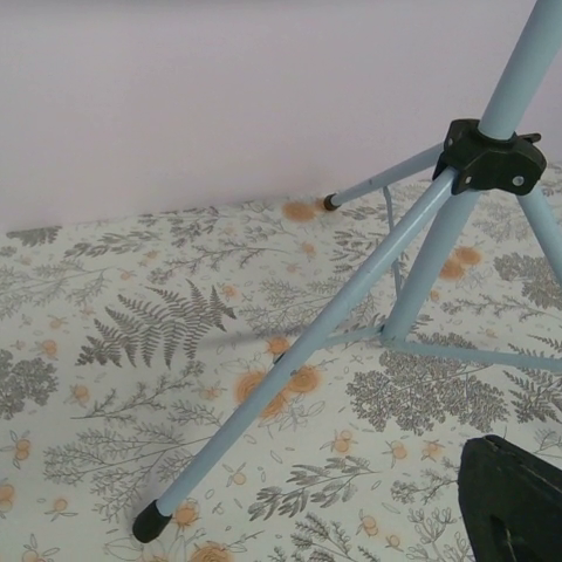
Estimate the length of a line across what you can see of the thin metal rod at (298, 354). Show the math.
True span ≈ 28.2 cm
Endpoints: (160, 513), (455, 175)
Span in pixels = √((455 - 160)² + (513 - 175)²) = 449 px
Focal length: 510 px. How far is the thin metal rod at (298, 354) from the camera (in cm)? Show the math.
Distance = focal length · true span / span in pixels = 510 · 28.2 / 449 = 32.0 cm
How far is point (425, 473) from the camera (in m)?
0.40
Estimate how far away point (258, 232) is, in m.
0.59
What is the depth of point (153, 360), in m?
0.46
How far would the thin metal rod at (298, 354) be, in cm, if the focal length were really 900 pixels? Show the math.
Distance = focal length · true span / span in pixels = 900 · 28.2 / 449 = 56.5 cm
